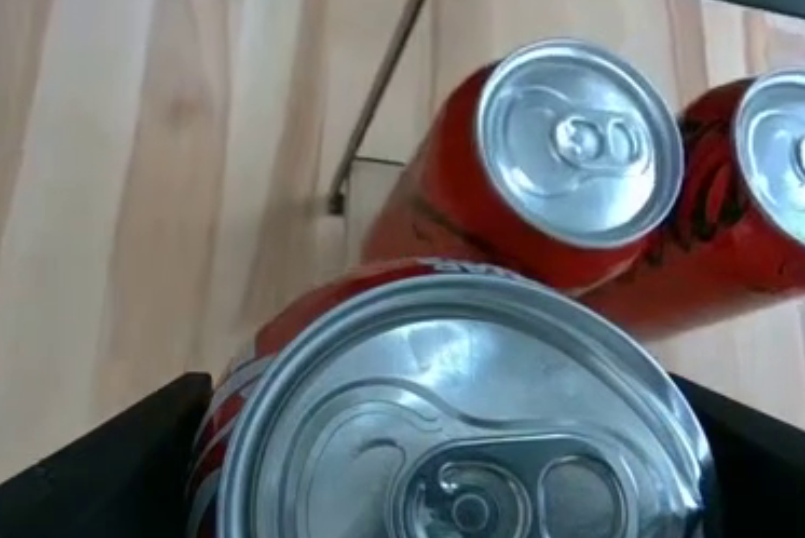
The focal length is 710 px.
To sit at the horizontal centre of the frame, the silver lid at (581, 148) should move left.
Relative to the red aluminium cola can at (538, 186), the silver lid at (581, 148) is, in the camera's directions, 0.01 metres right, 0.01 metres up and 0.00 metres forward.
